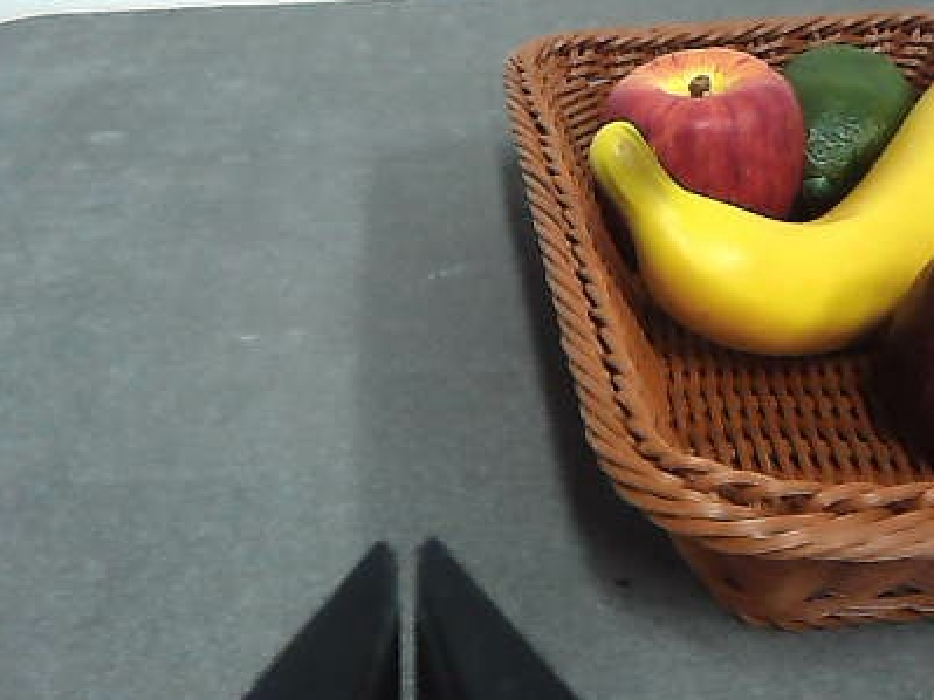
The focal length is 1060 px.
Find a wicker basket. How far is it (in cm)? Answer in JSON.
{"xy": [790, 497], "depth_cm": 20.5}
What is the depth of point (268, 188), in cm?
47.0
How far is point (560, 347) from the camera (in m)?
0.36
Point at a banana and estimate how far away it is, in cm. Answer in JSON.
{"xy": [768, 286], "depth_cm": 29.8}
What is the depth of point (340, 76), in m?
0.59
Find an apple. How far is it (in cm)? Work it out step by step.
Position in the image: (715, 111)
Opposite edges: (613, 86), (804, 150)
Span in the image = sqrt((804 - 613)^2 + (150 - 86)^2) = 201 px
Real span: about 6.5 cm
Distance = focal length * real span / span in the image = 1060 * 6.5 / 201 = 34.3 cm
